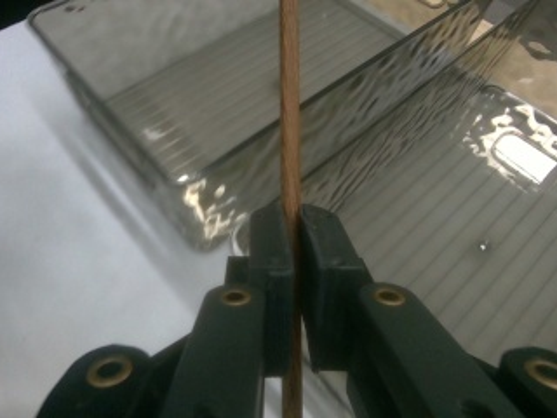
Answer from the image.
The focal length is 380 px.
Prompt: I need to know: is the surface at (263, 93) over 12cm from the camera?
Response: Yes.

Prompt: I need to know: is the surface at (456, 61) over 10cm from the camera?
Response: Yes.

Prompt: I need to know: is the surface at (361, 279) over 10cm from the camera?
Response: No.

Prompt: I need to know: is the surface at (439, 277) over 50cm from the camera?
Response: No.

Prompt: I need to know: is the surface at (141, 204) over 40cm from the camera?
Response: No.

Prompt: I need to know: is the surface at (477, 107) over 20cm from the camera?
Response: Yes.

